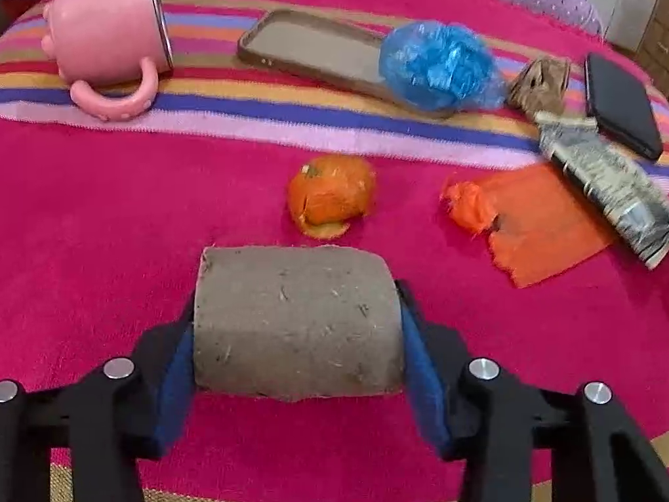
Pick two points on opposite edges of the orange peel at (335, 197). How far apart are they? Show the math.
True span ≈ 3.6 cm
Edge pixels: (286, 197), (374, 197)
Span in pixels = 374 − 286 = 88 px
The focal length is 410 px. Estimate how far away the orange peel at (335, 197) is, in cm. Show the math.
Distance = focal length × true span / span in pixels = 410 × 3.6 / 88 = 16.8 cm
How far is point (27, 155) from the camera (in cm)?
17.5
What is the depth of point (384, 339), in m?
0.095
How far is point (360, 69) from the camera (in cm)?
25.5
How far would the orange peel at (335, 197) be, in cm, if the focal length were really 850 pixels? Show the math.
Distance = focal length × true span / span in pixels = 850 × 3.6 / 88 = 34.8 cm
